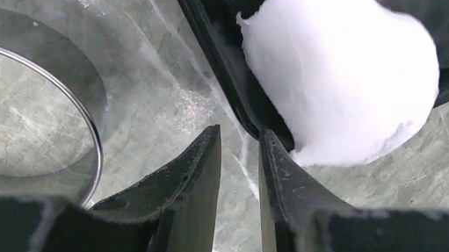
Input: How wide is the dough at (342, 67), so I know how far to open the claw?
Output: 7.4 centimetres
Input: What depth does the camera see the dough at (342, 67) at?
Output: 13.2 centimetres
